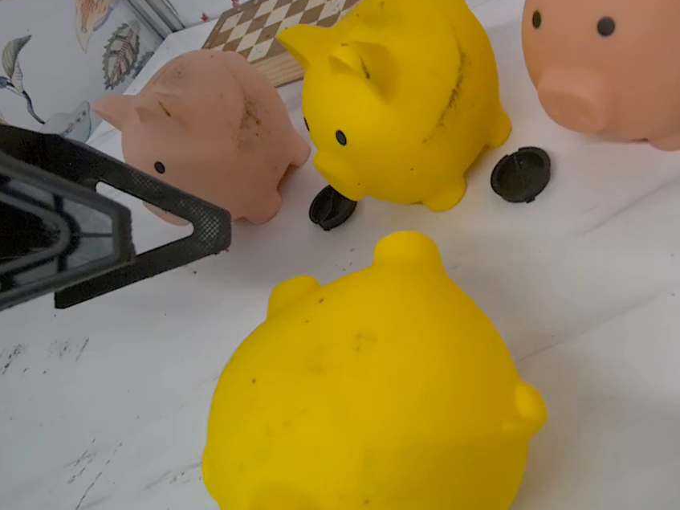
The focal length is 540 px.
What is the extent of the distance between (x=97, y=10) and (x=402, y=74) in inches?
28.10

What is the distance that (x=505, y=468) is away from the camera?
0.529ft

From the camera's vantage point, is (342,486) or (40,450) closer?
(342,486)

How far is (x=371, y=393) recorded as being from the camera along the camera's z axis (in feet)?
0.505

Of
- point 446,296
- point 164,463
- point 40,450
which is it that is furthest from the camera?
point 40,450

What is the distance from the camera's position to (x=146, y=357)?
0.418 metres

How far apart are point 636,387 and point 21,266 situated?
211 millimetres

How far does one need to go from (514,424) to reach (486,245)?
0.477ft

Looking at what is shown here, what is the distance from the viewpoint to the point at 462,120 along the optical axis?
0.928ft

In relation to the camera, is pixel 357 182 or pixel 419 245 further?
pixel 357 182

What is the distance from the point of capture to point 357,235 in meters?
0.358

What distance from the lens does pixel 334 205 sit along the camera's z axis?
0.382 meters

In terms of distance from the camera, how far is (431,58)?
0.883ft

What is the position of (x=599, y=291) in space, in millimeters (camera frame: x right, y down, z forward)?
(122, 16, 233)

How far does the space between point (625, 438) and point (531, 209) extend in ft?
0.430

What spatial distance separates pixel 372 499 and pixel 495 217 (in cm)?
18.8

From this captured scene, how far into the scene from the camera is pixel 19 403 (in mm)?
484

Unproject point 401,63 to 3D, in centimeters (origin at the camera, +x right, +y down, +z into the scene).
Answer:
(3.2, -8.5, 26.6)

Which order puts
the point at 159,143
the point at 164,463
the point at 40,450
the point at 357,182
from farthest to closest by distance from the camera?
the point at 40,450
the point at 159,143
the point at 164,463
the point at 357,182

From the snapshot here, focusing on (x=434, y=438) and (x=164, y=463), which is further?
(x=164, y=463)

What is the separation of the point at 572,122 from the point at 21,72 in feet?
2.426

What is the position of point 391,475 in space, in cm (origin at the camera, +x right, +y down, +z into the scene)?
(1.5, 5.8, 14.8)

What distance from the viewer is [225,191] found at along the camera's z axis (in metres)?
0.390
